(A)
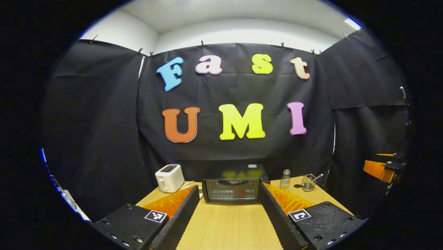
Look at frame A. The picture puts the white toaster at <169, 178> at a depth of 631mm.
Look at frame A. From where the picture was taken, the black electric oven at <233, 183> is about 515mm away.
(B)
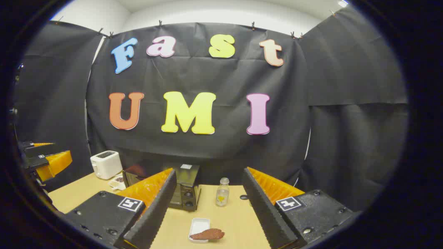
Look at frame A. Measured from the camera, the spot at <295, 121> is 855mm away.
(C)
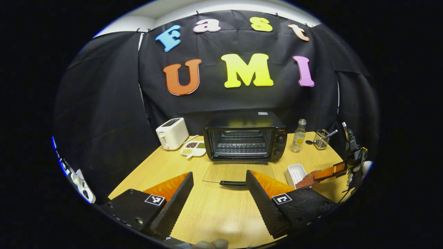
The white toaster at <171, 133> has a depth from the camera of 574mm.
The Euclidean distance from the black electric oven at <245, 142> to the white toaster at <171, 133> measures 401mm.
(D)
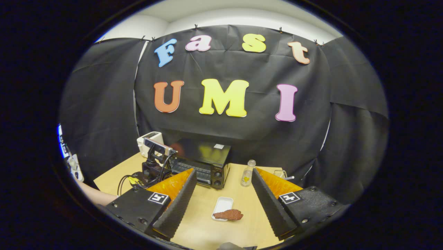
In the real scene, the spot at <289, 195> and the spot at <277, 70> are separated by 890mm, point to point.
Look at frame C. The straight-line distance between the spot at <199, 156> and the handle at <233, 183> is 263mm.
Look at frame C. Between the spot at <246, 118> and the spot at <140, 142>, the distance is 823mm.
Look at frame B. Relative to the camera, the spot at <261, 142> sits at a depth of 883mm.
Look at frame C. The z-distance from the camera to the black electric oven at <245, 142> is 540mm.
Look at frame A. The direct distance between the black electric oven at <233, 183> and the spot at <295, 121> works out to 718mm.
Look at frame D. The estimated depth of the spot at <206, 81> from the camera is 790mm.
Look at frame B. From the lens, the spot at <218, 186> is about 756mm away.
